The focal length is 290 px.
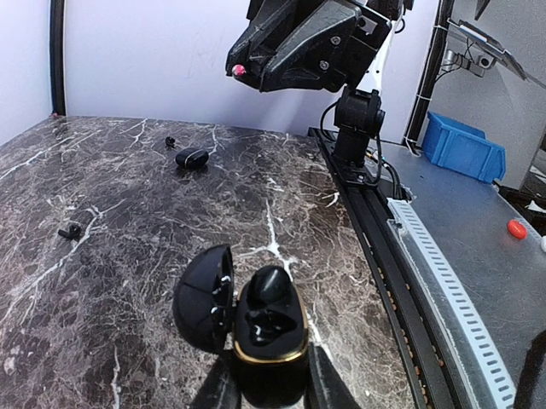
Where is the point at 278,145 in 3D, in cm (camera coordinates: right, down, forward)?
(2.6, -12.6, 60.3)

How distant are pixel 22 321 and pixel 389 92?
0.848 meters

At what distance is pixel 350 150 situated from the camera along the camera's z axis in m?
0.527

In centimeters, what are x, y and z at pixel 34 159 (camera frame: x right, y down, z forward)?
(-42.3, -8.4, 41.4)

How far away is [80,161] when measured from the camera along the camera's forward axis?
0.430 metres

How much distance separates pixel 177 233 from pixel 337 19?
0.268 m

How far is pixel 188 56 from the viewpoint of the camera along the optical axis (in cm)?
64.2

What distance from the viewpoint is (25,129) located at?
0.554 m

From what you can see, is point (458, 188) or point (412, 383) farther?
point (458, 188)

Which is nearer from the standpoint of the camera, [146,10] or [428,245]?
[428,245]

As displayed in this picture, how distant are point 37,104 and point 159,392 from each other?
2.582 feet

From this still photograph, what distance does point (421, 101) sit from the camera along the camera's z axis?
68.7cm

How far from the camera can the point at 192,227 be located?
334 millimetres

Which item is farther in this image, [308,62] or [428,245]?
[428,245]

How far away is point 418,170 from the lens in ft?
2.019

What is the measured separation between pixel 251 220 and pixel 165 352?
201 mm

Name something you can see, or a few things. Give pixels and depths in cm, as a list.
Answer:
- open black charging case (271, 319): 8.2 cm
- glossy black bud (271, 285): 9.4 cm
- closed black case (192, 157): 44.9 cm
- blue bin (465, 146): 62.1 cm

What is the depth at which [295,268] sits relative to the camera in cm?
30.4
